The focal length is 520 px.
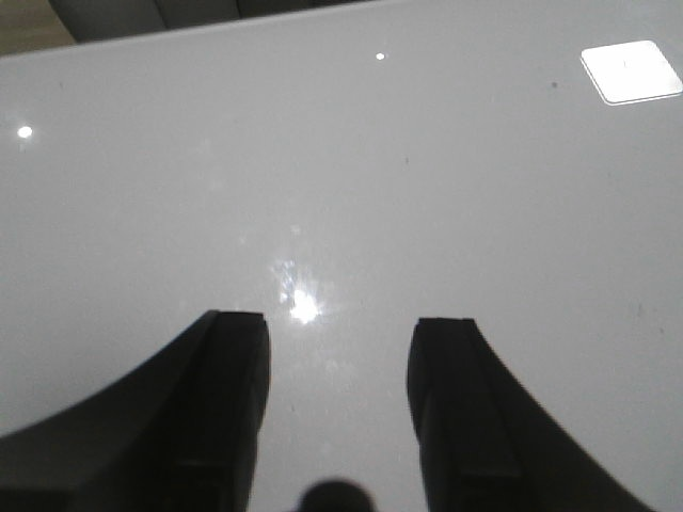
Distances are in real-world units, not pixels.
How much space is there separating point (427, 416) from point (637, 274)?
0.336 metres

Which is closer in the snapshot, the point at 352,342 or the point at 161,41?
the point at 352,342

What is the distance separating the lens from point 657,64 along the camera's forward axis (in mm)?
491

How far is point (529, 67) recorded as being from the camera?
505 millimetres

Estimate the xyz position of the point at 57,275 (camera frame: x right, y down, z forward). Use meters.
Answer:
(-0.223, 0.034, 0.412)

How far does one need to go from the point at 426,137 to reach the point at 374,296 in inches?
6.47

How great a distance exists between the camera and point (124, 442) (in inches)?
2.69

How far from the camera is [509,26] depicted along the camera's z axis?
1.784ft

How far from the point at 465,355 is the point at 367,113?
1.347ft

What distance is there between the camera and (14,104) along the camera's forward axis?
540 millimetres

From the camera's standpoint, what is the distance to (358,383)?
342 mm

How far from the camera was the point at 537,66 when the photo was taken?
0.504 meters

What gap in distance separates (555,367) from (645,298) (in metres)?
0.084

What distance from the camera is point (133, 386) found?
0.083m

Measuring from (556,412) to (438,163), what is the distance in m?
0.214

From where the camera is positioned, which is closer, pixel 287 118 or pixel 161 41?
pixel 287 118

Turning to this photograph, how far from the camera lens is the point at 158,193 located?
17.80 inches

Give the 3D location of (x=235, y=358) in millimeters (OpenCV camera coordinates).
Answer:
(-20, 24, 98)

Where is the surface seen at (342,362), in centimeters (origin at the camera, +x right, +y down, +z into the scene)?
(0.0, 8.7, 35.1)

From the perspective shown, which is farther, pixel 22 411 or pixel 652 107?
pixel 652 107

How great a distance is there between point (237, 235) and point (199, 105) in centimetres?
16.8

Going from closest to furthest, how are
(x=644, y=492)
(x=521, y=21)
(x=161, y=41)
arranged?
(x=644, y=492) → (x=521, y=21) → (x=161, y=41)

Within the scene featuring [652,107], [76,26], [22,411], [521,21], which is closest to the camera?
[22,411]
